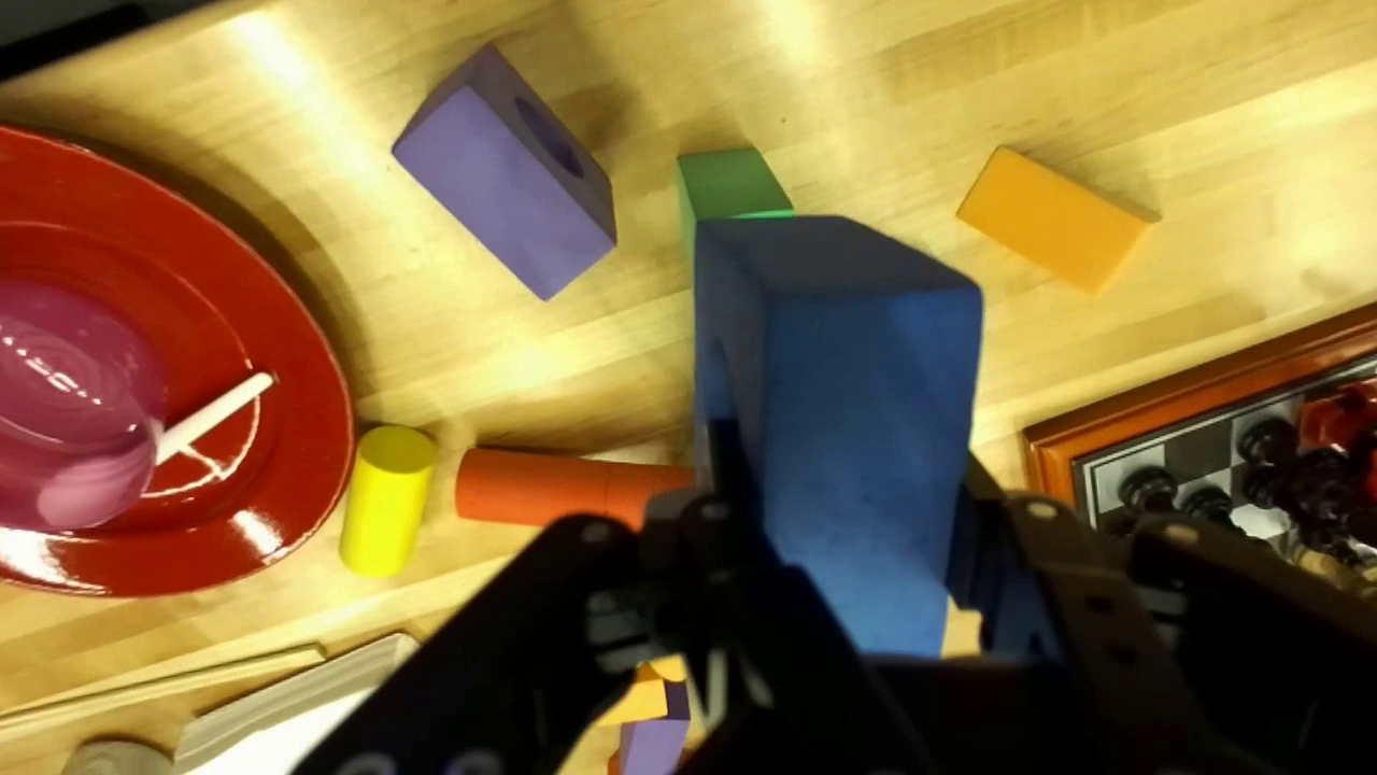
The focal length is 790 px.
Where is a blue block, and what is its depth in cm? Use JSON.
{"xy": [839, 319], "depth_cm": 12.6}
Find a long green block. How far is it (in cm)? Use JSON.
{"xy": [728, 186], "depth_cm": 31.2}
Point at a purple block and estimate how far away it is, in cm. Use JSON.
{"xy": [490, 152], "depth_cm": 26.4}
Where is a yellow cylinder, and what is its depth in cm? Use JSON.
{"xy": [394, 461], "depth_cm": 38.9}
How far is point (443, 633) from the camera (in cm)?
9.6
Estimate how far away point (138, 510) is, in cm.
41.1
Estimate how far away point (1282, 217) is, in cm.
40.1
